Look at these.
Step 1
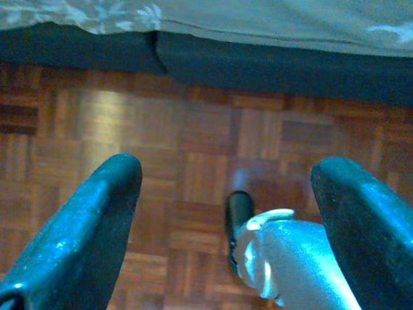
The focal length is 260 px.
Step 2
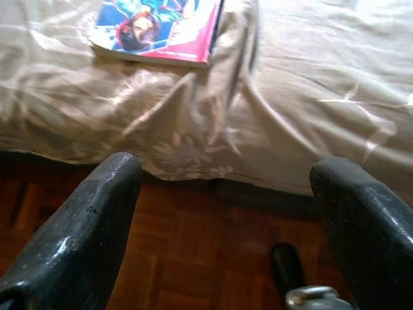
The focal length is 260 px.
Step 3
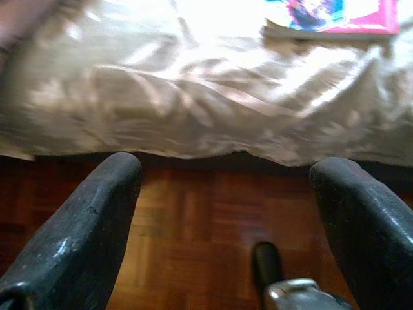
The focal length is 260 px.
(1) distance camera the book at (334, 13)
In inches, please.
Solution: 10.7 inches
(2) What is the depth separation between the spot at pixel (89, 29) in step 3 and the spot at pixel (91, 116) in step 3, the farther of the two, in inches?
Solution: 2.0 inches
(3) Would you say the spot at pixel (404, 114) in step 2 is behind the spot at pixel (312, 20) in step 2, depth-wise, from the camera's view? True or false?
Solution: false
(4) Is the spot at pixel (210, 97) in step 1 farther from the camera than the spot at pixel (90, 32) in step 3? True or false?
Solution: true
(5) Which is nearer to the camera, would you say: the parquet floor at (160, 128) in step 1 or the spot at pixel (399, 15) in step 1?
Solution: the spot at pixel (399, 15) in step 1
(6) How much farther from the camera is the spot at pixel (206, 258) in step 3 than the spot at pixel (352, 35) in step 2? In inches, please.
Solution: 13.6 inches
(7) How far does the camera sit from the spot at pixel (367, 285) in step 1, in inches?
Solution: 2.7 inches
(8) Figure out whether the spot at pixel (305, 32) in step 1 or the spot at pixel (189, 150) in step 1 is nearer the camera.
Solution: the spot at pixel (305, 32) in step 1
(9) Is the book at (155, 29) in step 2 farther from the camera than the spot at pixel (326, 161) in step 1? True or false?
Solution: true
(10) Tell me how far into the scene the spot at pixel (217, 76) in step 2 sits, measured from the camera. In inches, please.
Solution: 12.2 inches
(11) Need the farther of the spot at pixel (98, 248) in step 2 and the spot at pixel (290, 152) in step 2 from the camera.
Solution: the spot at pixel (290, 152) in step 2
